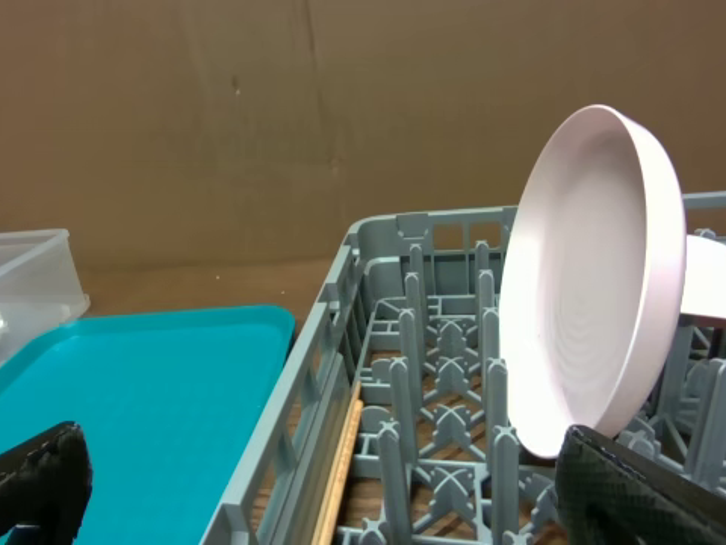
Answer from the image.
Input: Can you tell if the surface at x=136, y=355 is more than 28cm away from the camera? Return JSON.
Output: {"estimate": true}
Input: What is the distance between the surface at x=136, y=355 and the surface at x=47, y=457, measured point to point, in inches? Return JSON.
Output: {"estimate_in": 17.8}
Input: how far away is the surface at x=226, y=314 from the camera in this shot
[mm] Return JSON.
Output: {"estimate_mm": 518}
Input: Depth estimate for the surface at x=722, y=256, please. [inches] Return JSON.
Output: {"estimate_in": 11.8}
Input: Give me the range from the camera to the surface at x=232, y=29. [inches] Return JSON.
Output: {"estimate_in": 21.3}
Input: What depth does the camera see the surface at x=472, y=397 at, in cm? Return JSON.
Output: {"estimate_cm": 35.8}
